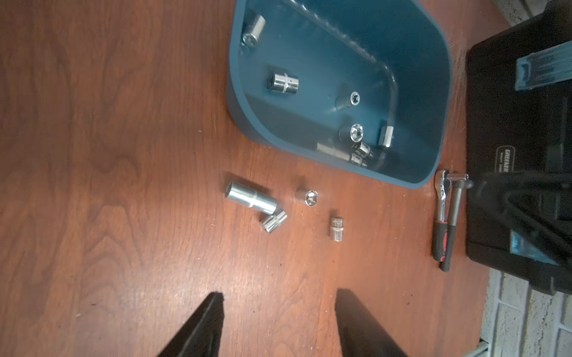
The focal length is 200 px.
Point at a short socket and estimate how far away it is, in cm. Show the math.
Location: (335, 229)
Edges: (336, 217), (336, 241)
Size in the image = 241 - 217 = 24 px
Actual size ≈ 2.8 cm
Depth = focal length × actual size / size in the image = 200 × 2.8 / 24 = 23.3 cm
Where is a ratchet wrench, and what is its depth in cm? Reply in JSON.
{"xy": [443, 216], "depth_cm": 35.2}
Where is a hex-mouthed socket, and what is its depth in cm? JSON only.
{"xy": [307, 197], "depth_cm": 21.5}
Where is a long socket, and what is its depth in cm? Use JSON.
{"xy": [250, 198], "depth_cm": 18.5}
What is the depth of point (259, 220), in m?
0.208
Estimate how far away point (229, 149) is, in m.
0.190
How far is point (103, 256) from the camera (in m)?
0.153
